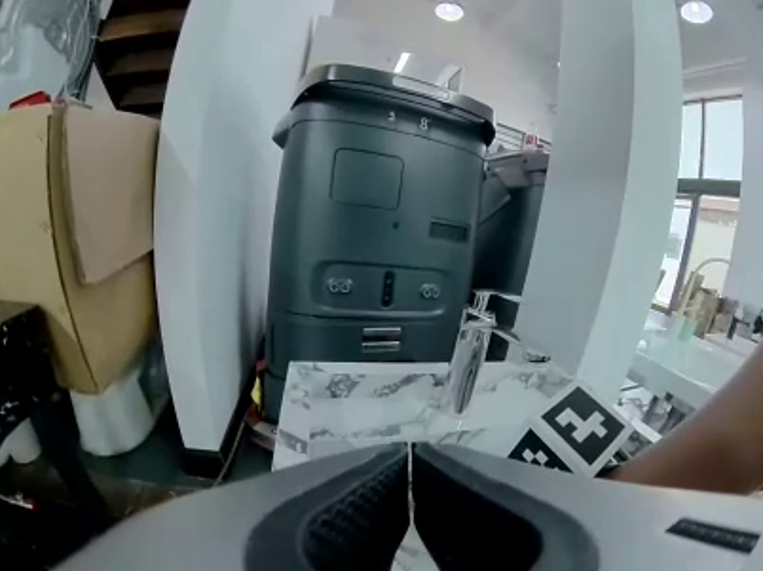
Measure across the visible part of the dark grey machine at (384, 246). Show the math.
Real span ≈ 51.8 cm
Endpoints: (272, 242), (474, 250)
Span in the image = sqrt((474 - 272)^2 + (250 - 242)^2) = 202 px
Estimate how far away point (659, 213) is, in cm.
47.6
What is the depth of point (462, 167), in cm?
68.0
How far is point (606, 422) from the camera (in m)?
0.19
